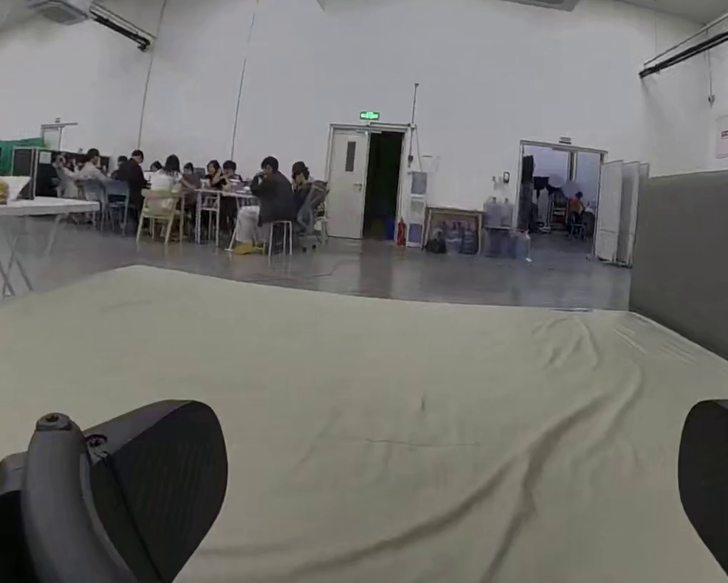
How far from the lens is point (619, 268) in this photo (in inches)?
226.82

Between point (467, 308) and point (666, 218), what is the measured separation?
72.6 centimetres

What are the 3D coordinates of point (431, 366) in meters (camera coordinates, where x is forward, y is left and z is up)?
(0.848, -0.138, -0.160)

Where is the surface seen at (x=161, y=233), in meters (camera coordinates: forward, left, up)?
(5.637, 3.040, 0.723)

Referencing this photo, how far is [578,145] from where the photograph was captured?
21.335 ft

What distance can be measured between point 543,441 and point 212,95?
8588mm

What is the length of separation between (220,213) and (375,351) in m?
5.252

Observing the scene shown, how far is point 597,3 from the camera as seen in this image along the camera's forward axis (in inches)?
224.50

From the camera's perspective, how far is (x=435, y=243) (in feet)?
21.977

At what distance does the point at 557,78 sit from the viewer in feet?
20.581

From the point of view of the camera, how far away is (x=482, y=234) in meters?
6.589

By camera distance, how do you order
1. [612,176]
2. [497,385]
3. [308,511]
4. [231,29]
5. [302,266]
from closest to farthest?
[308,511], [497,385], [302,266], [612,176], [231,29]

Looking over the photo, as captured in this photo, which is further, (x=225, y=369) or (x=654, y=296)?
(x=654, y=296)

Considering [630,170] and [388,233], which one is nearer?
[630,170]

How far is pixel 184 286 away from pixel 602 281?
5.181 m

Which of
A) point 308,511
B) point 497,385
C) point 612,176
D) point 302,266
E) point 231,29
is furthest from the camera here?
point 231,29

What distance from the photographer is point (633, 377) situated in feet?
2.393

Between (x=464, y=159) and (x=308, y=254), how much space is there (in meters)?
3.431

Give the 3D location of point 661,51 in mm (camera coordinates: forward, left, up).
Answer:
(5691, -5990, 4812)

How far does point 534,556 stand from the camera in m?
0.343

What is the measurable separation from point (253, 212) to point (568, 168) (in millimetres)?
6148

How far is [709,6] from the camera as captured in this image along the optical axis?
14.800 feet

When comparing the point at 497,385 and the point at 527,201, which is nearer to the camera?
the point at 497,385
